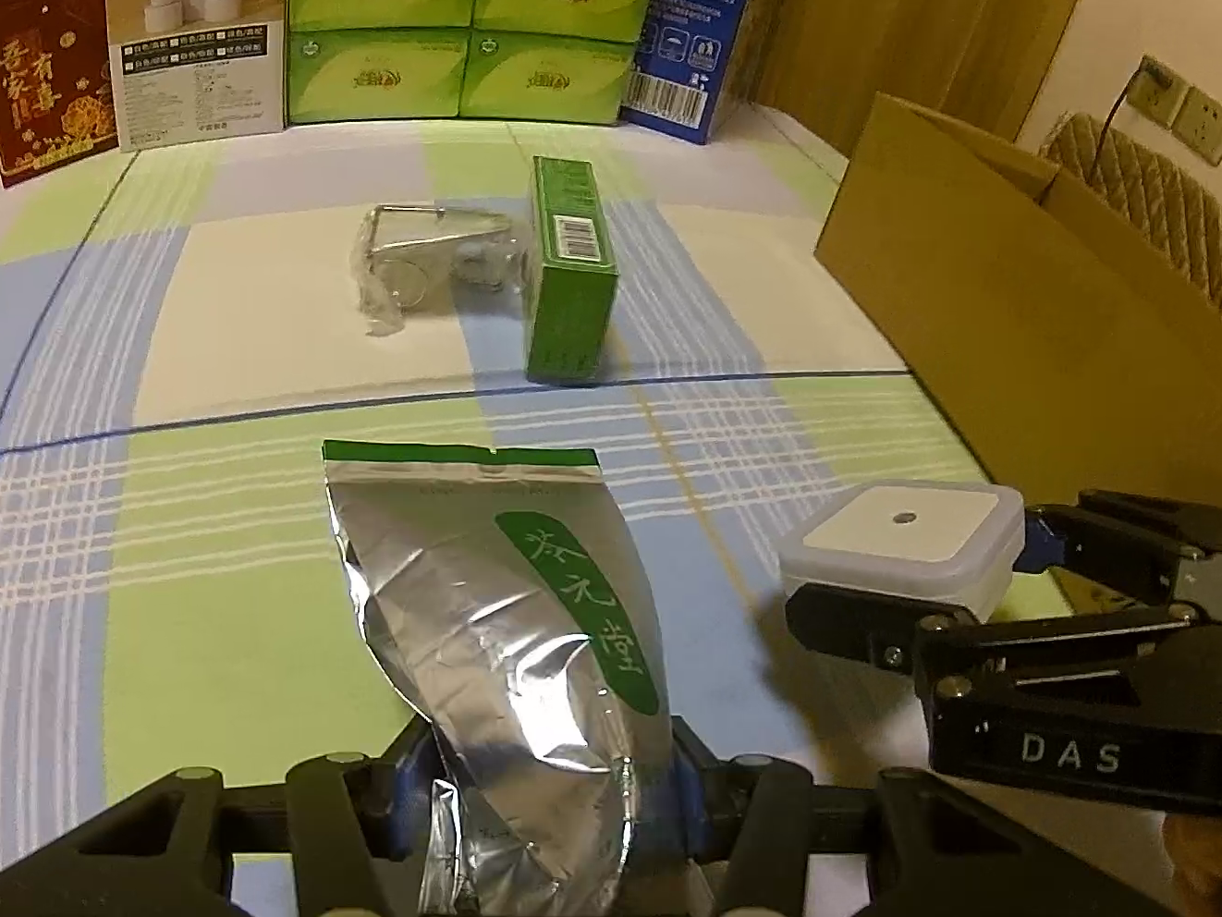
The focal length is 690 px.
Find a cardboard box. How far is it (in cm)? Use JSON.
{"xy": [568, 5], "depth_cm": 37.9}
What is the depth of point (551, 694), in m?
0.126
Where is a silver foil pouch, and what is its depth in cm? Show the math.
Position in the image: (501, 597)
Endpoints: (403, 696), (659, 638)
Span in pixels = √((659 - 403)² + (696 - 638)²) = 262 px
Real span ≈ 5.3 cm
Depth = focal length × real span / span in pixels = 690 × 5.3 / 262 = 14.0 cm
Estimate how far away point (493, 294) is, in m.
0.313
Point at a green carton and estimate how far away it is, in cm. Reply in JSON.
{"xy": [521, 76], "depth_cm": 42.5}
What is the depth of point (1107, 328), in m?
0.212
